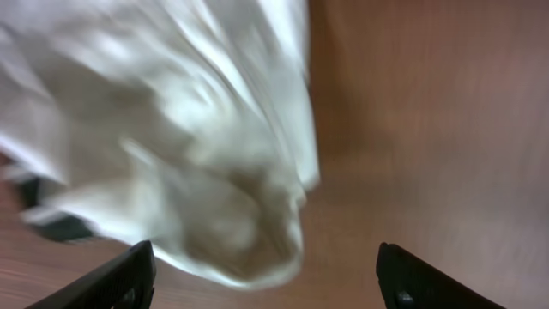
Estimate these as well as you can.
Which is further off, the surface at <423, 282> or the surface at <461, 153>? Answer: The surface at <461, 153>.
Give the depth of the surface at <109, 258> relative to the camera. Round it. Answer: 28 centimetres.
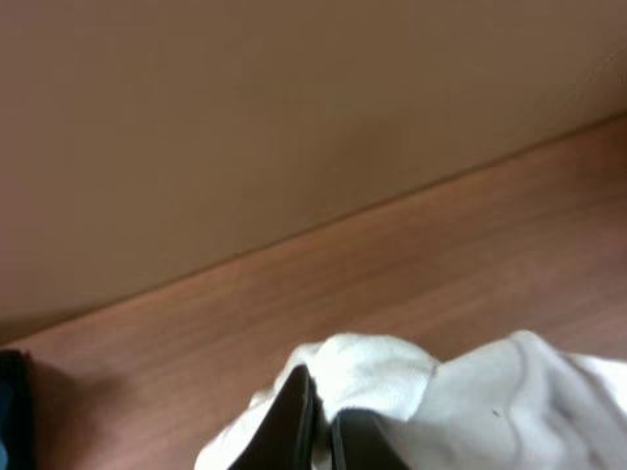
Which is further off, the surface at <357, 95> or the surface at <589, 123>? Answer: The surface at <589, 123>.
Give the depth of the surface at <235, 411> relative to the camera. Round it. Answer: 44 centimetres.
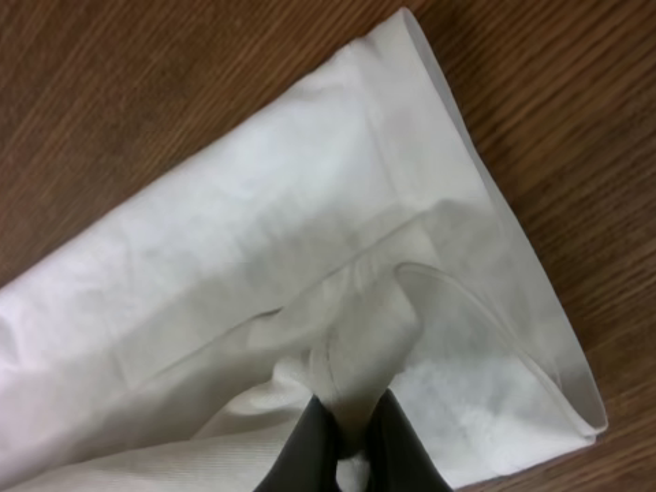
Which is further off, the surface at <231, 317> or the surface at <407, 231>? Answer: The surface at <231, 317>.
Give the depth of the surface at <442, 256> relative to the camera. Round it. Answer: 13 centimetres.
